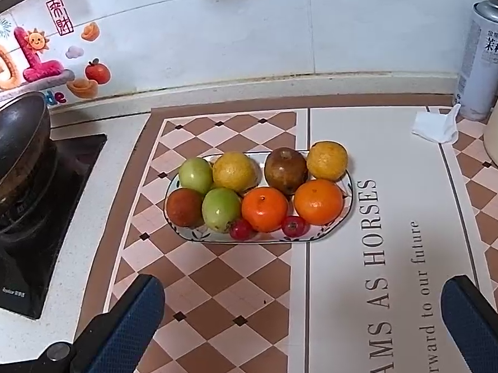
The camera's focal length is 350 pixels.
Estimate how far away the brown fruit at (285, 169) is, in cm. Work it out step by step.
Actual size ≈ 6.1 cm
Opposite edges: (275, 188), (297, 151)
Size in pixels = √((297 - 275)² + (188 - 151)²) = 43 px
Distance from the camera = focal length × actual size / size in pixels = 350 × 6.1 / 43 = 49.7 cm
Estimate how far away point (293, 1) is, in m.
0.521
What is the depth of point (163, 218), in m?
0.515
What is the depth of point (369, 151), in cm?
57.0
